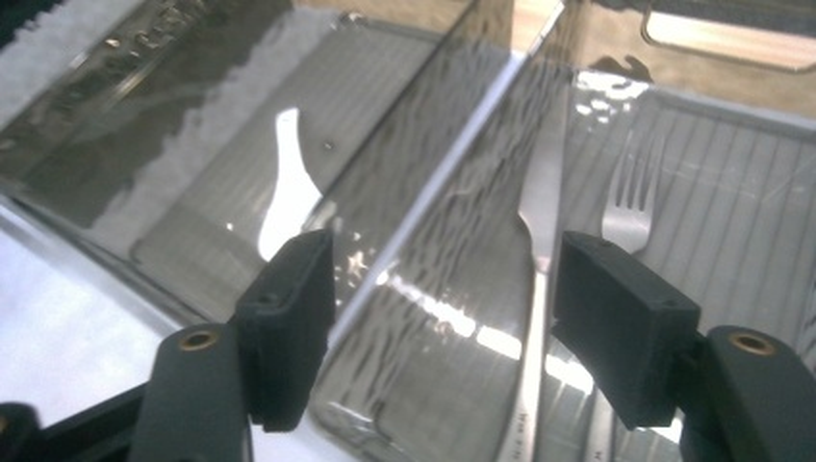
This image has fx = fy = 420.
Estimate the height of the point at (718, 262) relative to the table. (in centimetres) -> Roughly 0.0 cm
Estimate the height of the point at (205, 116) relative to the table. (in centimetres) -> Roughly 2.6 cm
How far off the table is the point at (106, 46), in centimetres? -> Roughly 7.2 cm
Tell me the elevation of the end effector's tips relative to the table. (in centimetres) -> Roughly 10.8 cm
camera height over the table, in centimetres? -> Roughly 21.0 cm
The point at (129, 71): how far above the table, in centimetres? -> Roughly 5.4 cm
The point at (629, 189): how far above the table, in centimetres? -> Roughly 0.0 cm
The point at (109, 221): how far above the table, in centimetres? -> Roughly 2.6 cm
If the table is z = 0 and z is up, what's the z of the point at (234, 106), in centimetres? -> Roughly 1.6 cm
